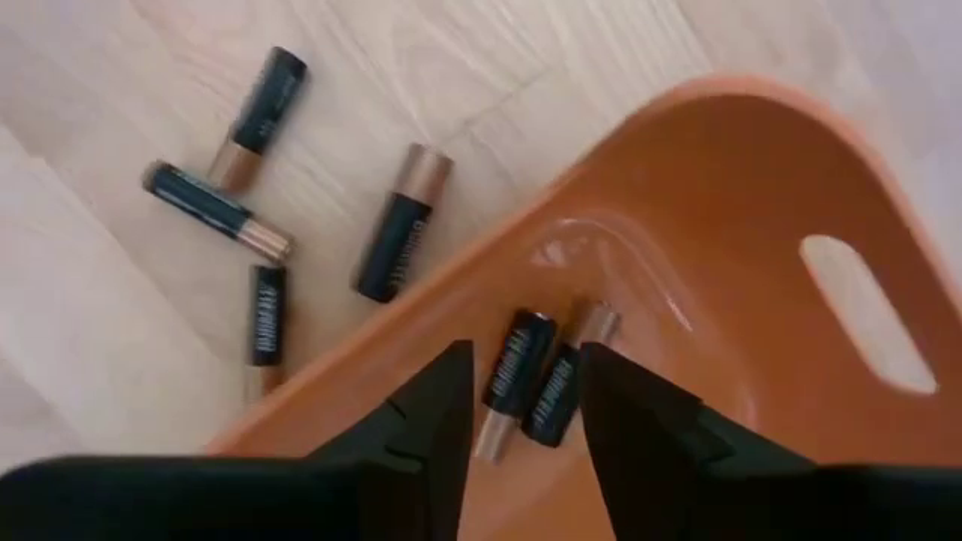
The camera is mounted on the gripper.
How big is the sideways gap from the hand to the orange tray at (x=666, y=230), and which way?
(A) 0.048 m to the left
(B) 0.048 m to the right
B
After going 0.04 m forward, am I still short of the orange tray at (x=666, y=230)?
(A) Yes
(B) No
A
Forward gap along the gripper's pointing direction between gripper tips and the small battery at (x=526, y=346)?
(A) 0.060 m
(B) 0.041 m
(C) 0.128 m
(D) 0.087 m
B
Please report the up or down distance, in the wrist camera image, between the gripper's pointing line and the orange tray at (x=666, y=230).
0.014 m up.
